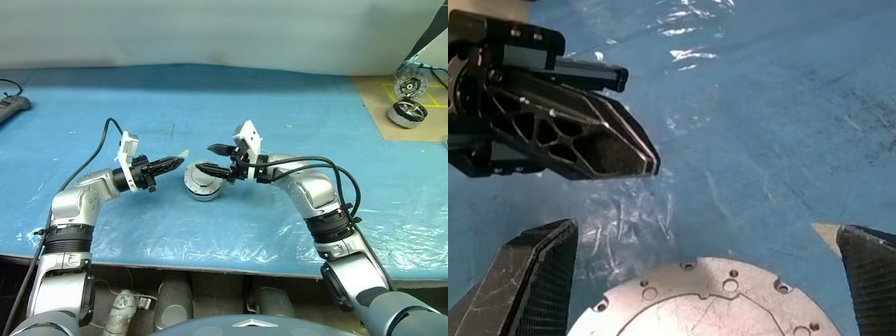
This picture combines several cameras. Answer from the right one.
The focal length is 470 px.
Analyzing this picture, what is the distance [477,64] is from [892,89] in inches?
10.15

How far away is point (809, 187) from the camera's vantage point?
25.7 cm

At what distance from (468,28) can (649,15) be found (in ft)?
1.220

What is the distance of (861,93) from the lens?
1.037 feet

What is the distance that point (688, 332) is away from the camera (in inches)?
5.71

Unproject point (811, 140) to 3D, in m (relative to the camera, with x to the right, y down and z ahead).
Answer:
(0.084, -0.016, 0.288)

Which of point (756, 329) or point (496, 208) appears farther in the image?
point (496, 208)

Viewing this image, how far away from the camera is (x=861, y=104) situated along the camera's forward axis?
1.000 feet

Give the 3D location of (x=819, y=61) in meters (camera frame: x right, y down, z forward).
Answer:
(0.111, -0.080, 0.362)

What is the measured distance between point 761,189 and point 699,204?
3.5 cm

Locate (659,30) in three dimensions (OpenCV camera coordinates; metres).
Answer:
(-0.012, -0.137, 0.477)

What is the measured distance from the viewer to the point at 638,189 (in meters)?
0.284

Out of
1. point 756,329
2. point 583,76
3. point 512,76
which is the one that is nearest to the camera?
point 756,329

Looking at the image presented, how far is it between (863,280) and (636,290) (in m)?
0.089

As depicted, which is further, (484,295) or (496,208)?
(496,208)

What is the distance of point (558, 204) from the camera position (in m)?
0.290

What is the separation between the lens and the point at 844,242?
0.345 feet

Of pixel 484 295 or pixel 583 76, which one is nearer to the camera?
pixel 484 295

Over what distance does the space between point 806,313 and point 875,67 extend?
245 millimetres

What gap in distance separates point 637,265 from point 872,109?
17.7cm

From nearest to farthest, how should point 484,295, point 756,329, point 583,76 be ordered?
point 484,295 < point 756,329 < point 583,76

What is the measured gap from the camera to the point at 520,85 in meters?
0.164

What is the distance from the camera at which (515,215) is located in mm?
293
